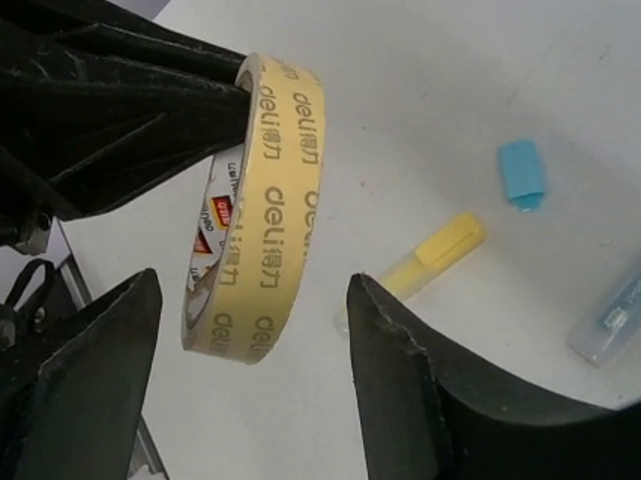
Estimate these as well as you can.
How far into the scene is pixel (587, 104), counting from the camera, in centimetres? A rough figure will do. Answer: 39 centimetres, roughly.
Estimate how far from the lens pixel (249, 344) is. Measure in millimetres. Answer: Around 137 millimetres.
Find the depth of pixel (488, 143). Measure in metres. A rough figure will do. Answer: Approximately 0.42 metres.
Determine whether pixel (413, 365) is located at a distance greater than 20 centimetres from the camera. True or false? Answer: false
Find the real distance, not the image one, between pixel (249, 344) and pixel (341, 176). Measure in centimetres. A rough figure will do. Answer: It comes to 34 centimetres.
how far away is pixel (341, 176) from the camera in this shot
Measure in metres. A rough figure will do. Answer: It's about 0.46 metres away.
